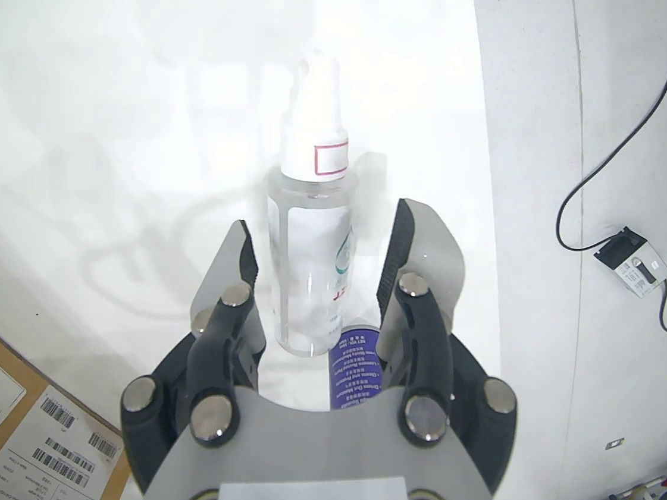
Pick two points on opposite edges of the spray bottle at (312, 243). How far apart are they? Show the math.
Physical span ≈ 13.5 cm
Opposite edges: (312, 54), (312, 355)
Span in the image = 355 - 54 = 301 px
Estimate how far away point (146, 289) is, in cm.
17.4
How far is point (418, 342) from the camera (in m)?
0.072
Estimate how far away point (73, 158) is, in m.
0.132
